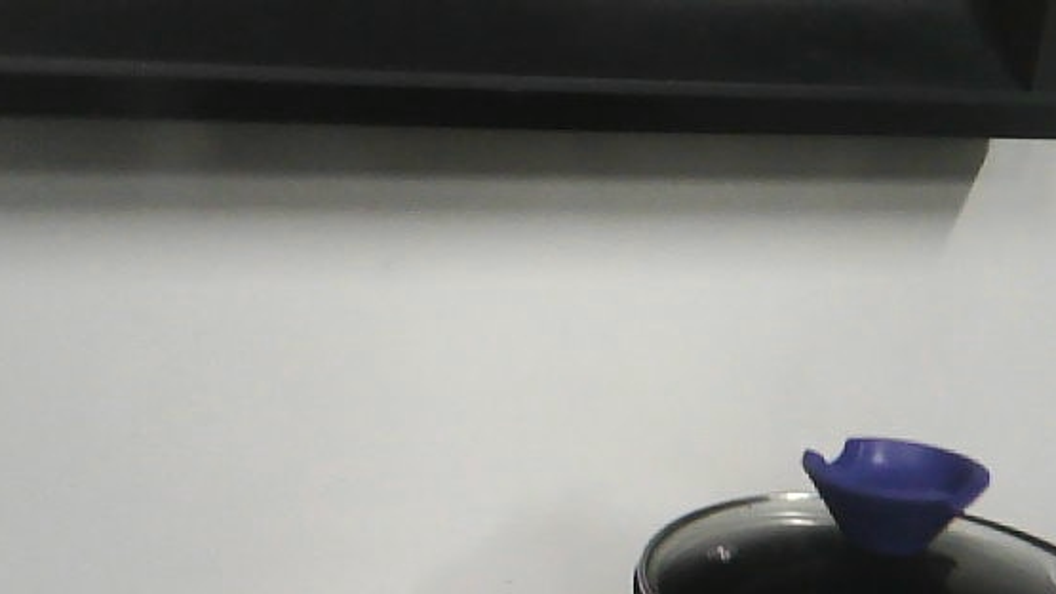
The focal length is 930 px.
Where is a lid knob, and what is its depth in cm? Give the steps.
Position in the image: (885, 513)
Edge pixels: (821, 496), (978, 496)
Apparent size = 978 - 821 = 157 px
True size: about 4.9 cm
Depth = focal length * true size / apparent size = 930 * 4.9 / 157 = 29.0 cm
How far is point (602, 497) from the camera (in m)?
0.595
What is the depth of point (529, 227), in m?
0.531
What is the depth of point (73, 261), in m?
0.479
